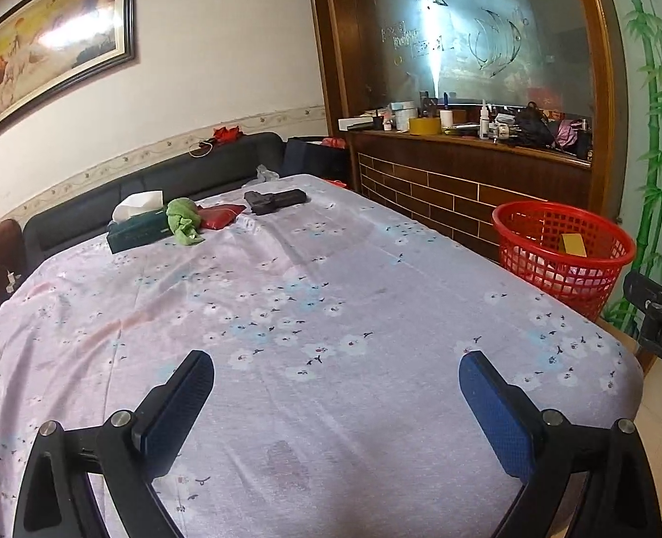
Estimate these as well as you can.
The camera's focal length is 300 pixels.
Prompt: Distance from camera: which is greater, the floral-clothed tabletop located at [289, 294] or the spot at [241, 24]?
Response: the spot at [241, 24]

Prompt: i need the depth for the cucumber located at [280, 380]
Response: I don't see any cucumber in this image.

